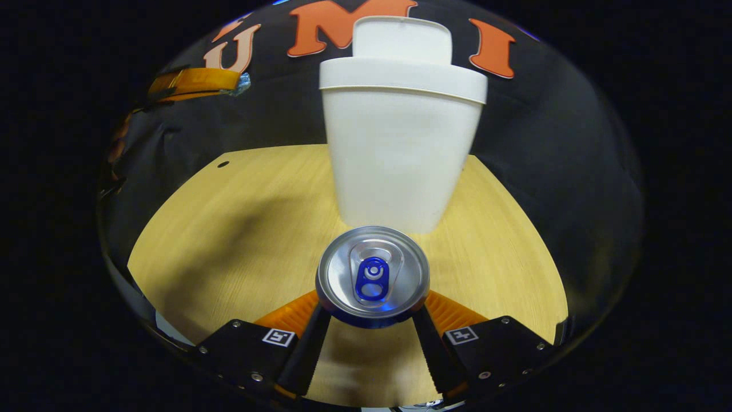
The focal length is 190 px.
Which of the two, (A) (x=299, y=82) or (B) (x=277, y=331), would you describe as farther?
(A) (x=299, y=82)

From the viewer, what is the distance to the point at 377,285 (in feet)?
0.286

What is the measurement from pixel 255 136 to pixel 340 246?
0.713 metres

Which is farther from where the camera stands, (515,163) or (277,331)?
(515,163)

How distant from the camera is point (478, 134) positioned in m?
0.470

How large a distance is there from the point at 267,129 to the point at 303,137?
0.157m

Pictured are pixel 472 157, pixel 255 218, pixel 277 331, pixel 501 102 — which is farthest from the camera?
pixel 472 157

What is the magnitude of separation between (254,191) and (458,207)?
422 mm

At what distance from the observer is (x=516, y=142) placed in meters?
0.386

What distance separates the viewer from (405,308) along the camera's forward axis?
0.269ft

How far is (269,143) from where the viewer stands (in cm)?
58.4

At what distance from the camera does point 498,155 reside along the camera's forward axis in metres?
0.453

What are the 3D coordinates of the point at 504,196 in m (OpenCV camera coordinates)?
(0.336, -0.040, 0.358)

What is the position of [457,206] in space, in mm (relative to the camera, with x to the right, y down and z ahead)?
(174, -10, 322)

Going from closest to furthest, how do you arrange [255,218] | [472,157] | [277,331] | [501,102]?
[277,331] → [255,218] → [501,102] → [472,157]

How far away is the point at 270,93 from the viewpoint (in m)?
0.404

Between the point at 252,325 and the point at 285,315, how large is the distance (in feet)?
0.090

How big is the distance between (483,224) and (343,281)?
295mm

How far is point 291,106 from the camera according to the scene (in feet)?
1.505

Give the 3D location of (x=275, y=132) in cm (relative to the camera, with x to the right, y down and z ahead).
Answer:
(-33.1, -32.0, 54.4)

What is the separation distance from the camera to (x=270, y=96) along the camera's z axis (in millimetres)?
415

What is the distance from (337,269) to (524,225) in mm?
389

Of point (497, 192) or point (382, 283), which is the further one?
point (497, 192)
